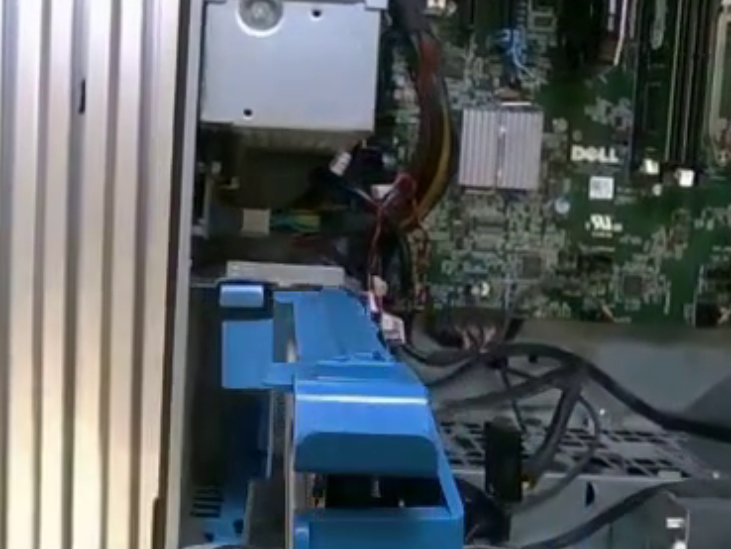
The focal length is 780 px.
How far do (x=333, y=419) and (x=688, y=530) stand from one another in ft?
1.054

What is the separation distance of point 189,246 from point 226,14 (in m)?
0.084

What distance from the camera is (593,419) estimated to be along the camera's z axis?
0.454 m

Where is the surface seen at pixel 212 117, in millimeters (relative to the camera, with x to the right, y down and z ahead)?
(-55, -56, 275)

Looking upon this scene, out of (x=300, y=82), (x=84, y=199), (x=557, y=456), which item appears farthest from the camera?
(x=84, y=199)

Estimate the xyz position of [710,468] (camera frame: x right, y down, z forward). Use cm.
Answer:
(16.5, 9.3, 39.3)

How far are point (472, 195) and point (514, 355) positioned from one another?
0.308 feet

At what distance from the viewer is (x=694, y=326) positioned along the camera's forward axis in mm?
467

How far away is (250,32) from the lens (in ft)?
0.899

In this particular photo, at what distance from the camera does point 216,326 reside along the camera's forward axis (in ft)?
0.966

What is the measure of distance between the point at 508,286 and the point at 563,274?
3.2cm

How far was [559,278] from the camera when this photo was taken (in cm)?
44.9

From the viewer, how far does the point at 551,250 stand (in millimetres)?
447

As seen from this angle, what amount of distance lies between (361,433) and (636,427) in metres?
0.389

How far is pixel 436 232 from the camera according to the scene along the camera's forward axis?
0.438 meters

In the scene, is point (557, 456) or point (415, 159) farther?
point (557, 456)

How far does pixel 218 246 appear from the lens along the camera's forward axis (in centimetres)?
30.0

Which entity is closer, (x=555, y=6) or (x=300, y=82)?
(x=300, y=82)

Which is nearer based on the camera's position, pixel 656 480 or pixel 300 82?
pixel 300 82

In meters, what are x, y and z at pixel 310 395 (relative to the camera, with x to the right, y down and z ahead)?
(-0.008, 0.016, 0.106)

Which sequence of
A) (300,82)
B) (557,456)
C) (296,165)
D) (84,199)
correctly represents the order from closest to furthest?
(300,82), (296,165), (557,456), (84,199)

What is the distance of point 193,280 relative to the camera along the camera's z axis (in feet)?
0.950

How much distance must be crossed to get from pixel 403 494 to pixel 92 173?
1.220 ft
